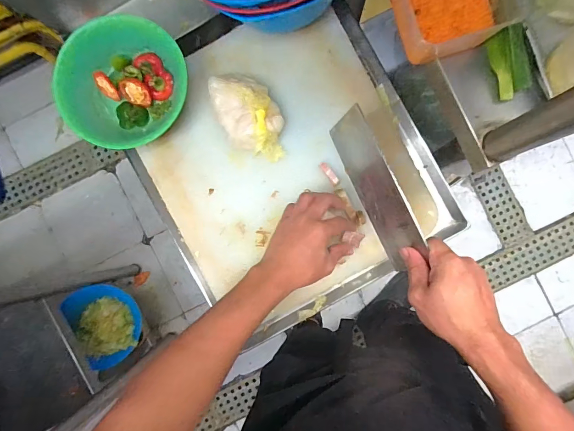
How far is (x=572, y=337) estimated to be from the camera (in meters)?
1.233

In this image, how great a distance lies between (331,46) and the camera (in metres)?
0.523

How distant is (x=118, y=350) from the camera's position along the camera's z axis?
944 mm

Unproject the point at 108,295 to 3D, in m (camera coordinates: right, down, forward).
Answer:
(-0.493, 0.223, 0.982)

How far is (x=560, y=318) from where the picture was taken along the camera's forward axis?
1241 mm

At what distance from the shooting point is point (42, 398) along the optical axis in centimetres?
76.1

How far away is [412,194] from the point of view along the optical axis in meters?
0.521

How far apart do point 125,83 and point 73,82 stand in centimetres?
6.4

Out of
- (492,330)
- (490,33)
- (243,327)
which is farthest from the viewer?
(490,33)

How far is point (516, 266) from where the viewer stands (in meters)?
1.264

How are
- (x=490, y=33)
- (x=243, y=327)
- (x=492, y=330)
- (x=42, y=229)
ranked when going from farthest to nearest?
(x=42, y=229) > (x=490, y=33) > (x=243, y=327) > (x=492, y=330)

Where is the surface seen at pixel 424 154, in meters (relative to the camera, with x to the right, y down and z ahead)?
(0.201, -0.088, 0.539)

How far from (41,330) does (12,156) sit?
899mm

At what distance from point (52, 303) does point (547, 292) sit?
1504mm

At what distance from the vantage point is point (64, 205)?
1.265 metres

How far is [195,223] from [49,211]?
39.36 inches

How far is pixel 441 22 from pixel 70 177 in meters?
1.280

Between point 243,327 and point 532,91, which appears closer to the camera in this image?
point 243,327

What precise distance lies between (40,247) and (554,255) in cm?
175.0

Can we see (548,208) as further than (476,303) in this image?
Yes

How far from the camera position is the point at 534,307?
124.6 cm

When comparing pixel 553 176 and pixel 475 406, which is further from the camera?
pixel 553 176

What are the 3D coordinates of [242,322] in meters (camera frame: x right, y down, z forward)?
(-0.048, 0.116, 0.383)
